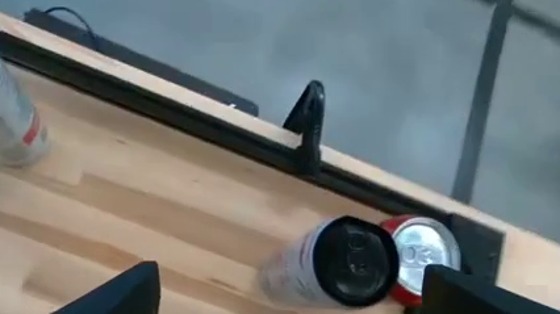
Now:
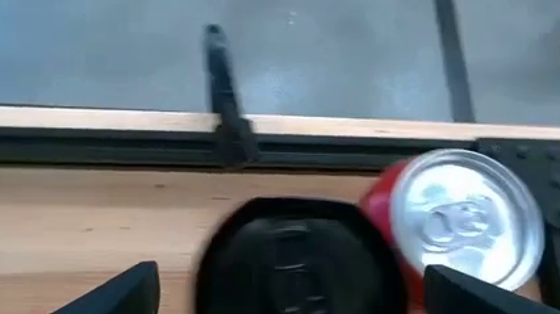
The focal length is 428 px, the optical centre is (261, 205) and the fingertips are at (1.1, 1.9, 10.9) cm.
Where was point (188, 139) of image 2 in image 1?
[277, 148]
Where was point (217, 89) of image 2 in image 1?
[310, 123]
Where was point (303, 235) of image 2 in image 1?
[361, 237]
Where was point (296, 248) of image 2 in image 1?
[358, 242]
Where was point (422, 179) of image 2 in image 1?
[411, 228]
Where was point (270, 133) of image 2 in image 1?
[330, 163]
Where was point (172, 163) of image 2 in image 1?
[263, 159]
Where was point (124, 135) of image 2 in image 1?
[240, 131]
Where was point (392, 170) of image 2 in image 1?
[398, 217]
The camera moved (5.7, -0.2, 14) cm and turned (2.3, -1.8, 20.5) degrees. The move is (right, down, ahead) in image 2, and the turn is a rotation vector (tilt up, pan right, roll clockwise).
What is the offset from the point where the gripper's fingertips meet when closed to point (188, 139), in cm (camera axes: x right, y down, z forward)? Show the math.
In image 1: (277, 148)
Lens distortion: small
Without the rotation = (277, 148) rotated by (-2.3, 1.8, -20.5) degrees = (272, 161)
Parallax in x = 272 − 188 = 84 px
Pixels from centre = 272 − 261 = 11 px
Depth = (focal length × move right − pixels from centre × move ahead) / parallax = (428 × 5.7 − 11 × 14) / 84 = (2439.6 − 154) / 84 = 2285.6 / 84 = 27.2 cm
Right of the camera = (x − centre x) × depth / focal length = (188 − 261) × 27.2 / 428 = -4.6 cm
Down from the camera = (y − centre y) × depth / focal length = (139 − 205) × 27.2 / 428 = -4.2 cm
From the fingertips = (right, down, depth) − fingertips = (-4.6, -4.2, 27.2) − (1.1, 1.9, 10.9) = (-5.7, -6.1, 16.3) cm
Is that point where the fingertips would close? no
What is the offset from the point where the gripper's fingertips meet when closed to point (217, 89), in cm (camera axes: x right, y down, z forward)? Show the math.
In image 1: (310, 123)
Lens distortion: small
Without the rotation = (310, 123) rotated by (-2.3, 1.8, -20.5) degrees = (294, 126)
Parallax in x = 294 − 217 = 77 px
Pixels from centre = 294 − 261 = 33 px
Depth = (focal length × move right − pixels from centre × move ahead) / parallax = (428 × 5.7 − 33 × 14) / 77 = (2439.6 − 462) / 77 = 1977.6 / 77 = 25.7 cm
Right of the camera = (x − centre x) × depth / focal length = (217 − 261) × 25.7 / 428 = -2.6 cm
Down from the camera = (y − centre y) × depth / focal length = (89 − 205) × 25.7 / 428 = -7.0 cm
From the fingertips = (right, down, depth) − fingertips = (-2.6, -7.0, 25.7) − (1.1, 1.9, 10.9) = (-3.7, -8.9, 14.8) cm
Is that point where the fingertips would close? no
